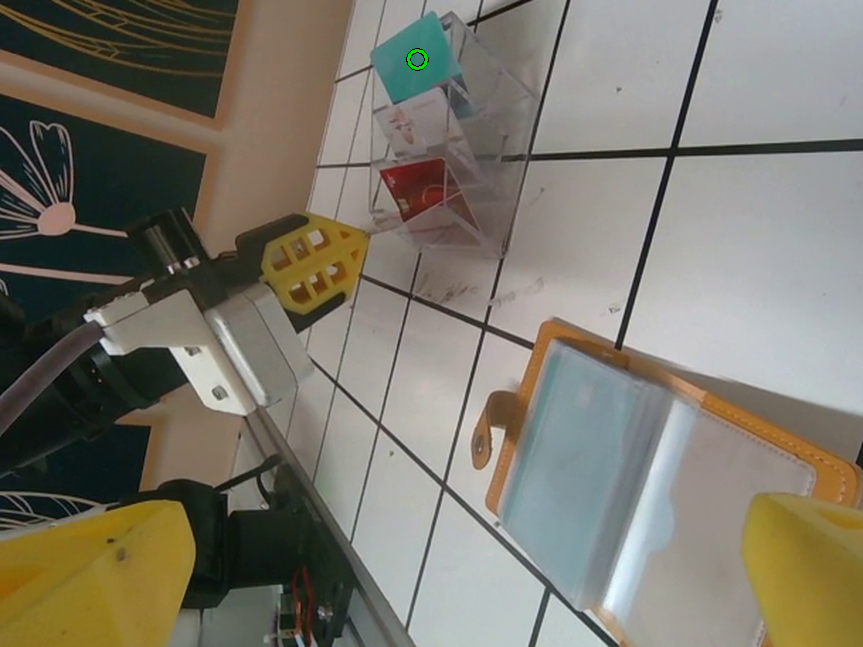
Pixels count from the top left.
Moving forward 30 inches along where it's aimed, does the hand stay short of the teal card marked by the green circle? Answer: No
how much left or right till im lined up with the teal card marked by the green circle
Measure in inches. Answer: Left by 0.9 inches
